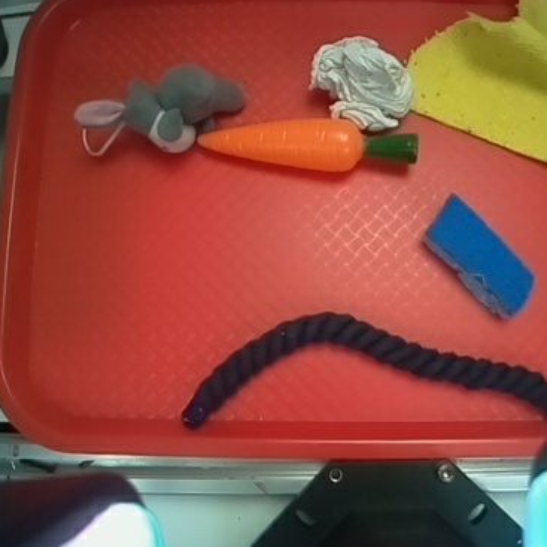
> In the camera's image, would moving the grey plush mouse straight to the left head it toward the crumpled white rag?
no
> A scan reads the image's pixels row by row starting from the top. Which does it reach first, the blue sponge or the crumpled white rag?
the crumpled white rag
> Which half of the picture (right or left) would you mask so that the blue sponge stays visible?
left
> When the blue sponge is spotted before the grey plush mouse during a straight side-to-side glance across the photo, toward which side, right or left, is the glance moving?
left
